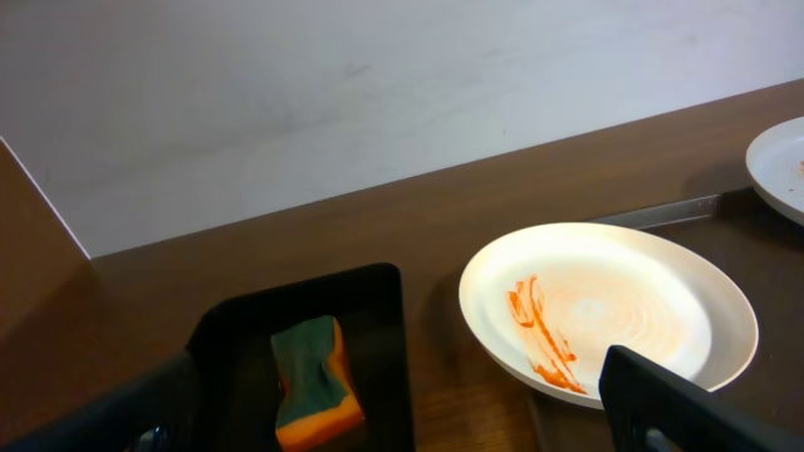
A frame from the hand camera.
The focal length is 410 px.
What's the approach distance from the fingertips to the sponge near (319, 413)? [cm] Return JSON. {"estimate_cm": 11.5}
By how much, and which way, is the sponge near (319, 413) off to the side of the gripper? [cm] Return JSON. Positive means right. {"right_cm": -5.4}
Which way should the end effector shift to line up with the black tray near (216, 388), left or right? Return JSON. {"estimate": "left"}
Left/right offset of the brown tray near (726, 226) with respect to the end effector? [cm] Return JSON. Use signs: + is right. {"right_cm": 28.6}
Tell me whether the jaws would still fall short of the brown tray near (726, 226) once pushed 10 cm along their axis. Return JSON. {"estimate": true}
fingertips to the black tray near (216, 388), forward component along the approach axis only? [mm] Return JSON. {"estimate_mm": 176}
